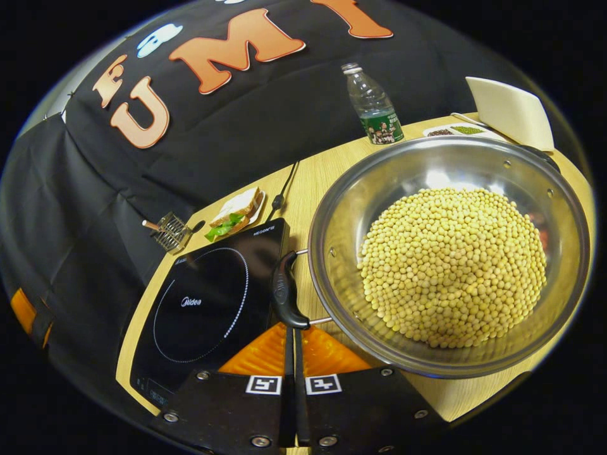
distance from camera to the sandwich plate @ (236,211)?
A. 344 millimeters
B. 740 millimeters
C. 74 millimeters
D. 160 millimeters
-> A
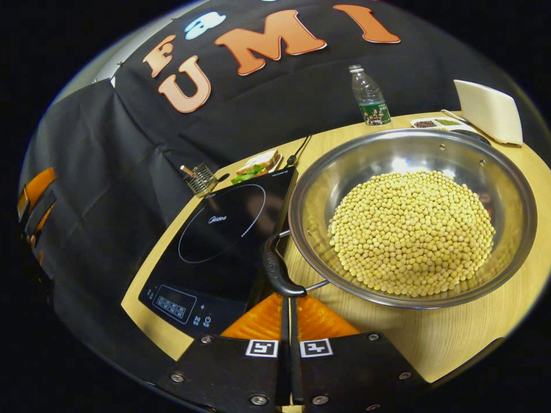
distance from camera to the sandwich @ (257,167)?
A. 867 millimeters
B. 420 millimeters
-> B
